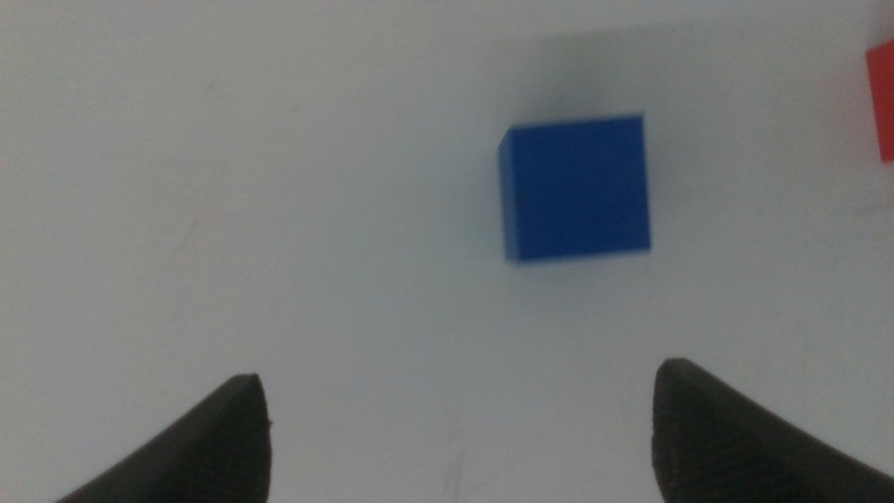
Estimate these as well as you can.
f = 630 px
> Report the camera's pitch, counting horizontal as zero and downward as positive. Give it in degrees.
89
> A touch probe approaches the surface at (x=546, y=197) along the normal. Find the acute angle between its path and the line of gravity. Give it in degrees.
1
